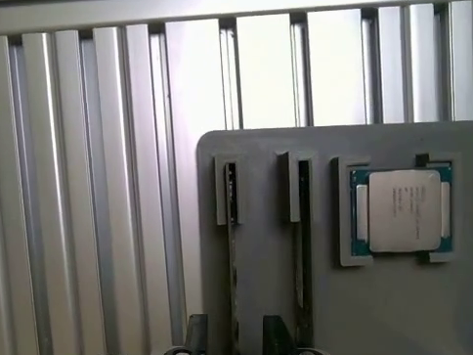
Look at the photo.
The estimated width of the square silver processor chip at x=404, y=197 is 0.04 m.
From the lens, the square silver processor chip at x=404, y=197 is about 0.20 m away.
